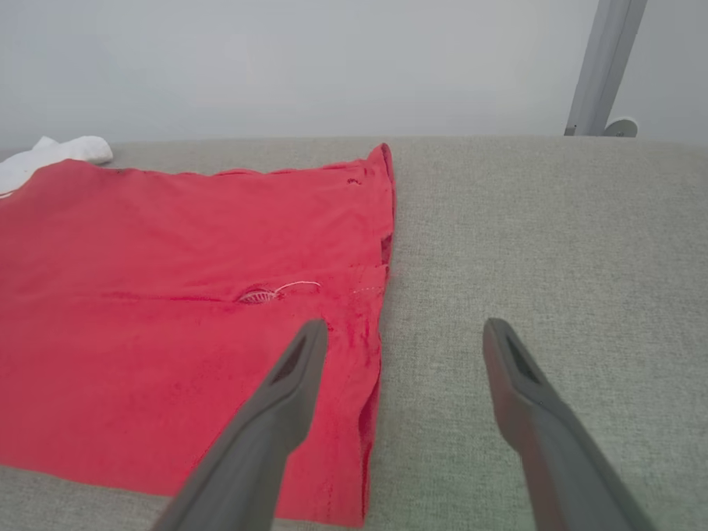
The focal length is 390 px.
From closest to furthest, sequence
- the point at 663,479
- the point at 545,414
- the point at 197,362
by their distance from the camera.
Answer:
the point at 545,414 < the point at 663,479 < the point at 197,362

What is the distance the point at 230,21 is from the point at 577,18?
0.39 m

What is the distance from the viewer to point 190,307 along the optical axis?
22.4cm

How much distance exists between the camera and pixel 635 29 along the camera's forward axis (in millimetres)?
405

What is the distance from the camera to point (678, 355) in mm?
170

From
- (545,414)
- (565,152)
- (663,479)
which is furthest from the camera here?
(565,152)

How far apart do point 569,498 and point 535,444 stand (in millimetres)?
12

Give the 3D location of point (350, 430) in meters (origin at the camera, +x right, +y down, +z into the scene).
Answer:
(-0.001, 0.070, 0.163)

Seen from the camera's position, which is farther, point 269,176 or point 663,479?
point 269,176

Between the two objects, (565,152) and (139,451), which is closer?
(139,451)

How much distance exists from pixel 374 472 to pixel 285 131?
1.607ft

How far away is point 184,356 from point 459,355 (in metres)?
0.14

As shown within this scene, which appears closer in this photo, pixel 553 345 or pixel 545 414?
pixel 545 414

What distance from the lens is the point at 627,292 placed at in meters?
0.20

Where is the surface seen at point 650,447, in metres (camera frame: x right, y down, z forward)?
(0.125, 0.077, 0.147)

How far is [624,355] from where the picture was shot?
0.571 ft

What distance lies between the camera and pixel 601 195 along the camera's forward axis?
0.25m

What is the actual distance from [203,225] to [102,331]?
0.296ft

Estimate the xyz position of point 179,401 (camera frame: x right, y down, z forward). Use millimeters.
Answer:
(-81, 64, 189)

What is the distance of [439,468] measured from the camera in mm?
159

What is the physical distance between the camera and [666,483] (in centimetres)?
13.9

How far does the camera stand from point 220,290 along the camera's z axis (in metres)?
0.23

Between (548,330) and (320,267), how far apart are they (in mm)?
132
